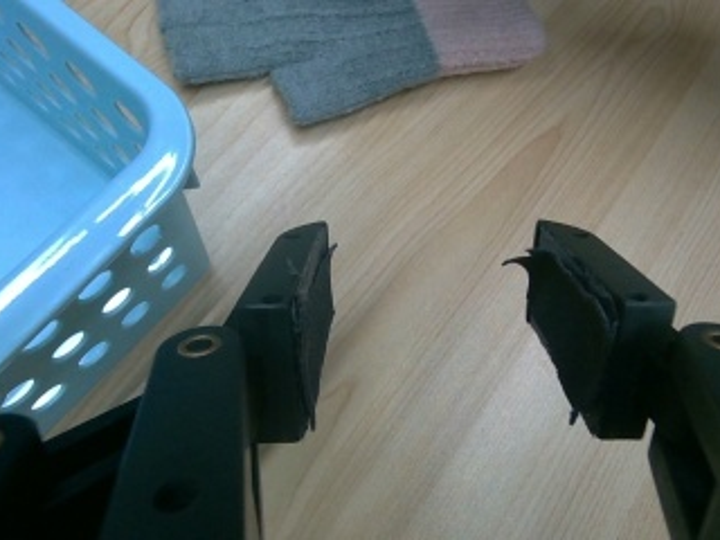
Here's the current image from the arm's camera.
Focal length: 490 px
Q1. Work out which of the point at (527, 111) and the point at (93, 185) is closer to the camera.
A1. the point at (93, 185)

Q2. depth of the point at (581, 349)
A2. roughly 8.4 centimeters

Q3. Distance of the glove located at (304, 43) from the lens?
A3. roughly 20.3 centimeters

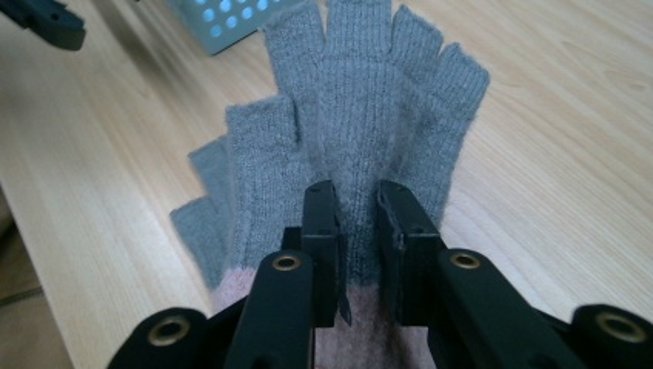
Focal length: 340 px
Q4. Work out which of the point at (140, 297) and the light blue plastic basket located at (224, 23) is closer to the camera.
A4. the point at (140, 297)

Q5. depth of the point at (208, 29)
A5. roughly 26.3 centimeters

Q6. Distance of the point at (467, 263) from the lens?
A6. roughly 6.6 centimeters

